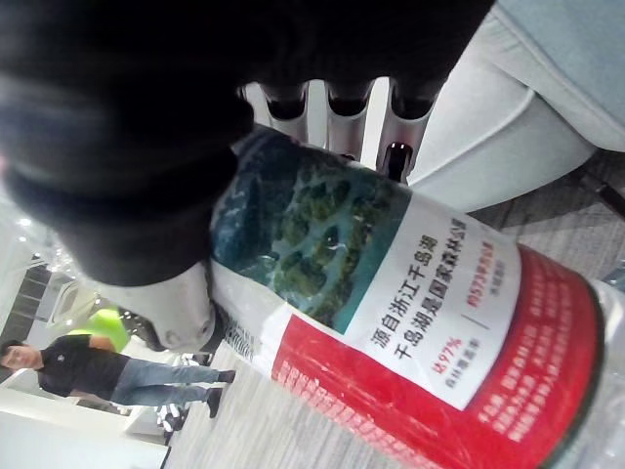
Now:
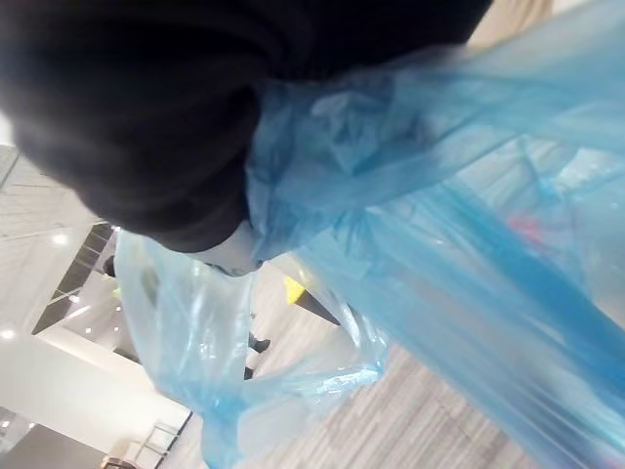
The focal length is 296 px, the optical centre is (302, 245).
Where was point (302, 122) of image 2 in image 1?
moved
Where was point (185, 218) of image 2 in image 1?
on the gripper
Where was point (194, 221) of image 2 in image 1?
on the gripper
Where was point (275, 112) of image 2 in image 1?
moved
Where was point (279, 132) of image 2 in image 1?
moved
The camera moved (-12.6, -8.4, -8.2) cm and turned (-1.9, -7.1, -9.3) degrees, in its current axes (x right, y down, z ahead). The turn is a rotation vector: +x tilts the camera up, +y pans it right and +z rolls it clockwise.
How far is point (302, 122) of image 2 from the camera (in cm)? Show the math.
Same point in image 1: it moved, so can't triangulate
Depth ≈ 8.7 cm
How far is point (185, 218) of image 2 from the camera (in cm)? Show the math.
Same point in image 1: it moves with the camera, so can't triangulate
Depth ≈ 7.7 cm
